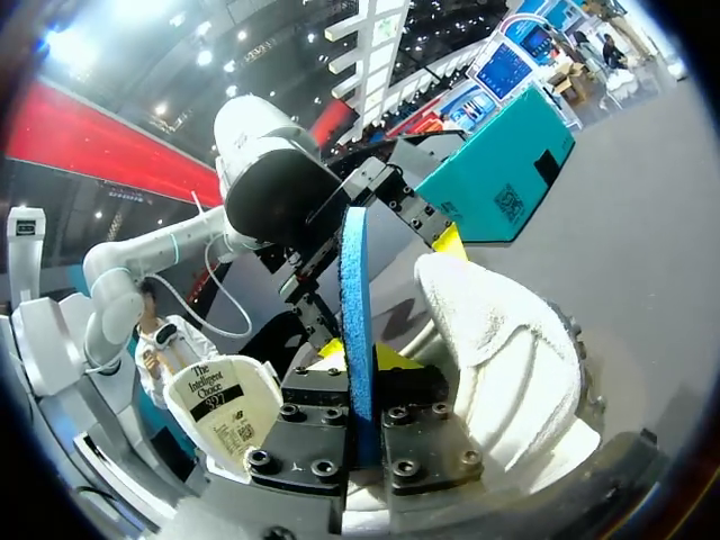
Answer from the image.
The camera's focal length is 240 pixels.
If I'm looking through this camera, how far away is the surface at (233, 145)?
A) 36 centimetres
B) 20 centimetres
B) 20 centimetres
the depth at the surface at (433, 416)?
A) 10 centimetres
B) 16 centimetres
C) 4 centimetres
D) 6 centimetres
D) 6 centimetres
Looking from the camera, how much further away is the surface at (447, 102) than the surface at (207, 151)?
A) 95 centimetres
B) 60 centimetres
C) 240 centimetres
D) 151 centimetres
D) 151 centimetres
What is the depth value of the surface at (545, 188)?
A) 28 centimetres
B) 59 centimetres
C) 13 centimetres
A) 28 centimetres
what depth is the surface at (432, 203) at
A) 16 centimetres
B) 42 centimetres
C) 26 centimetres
B) 42 centimetres
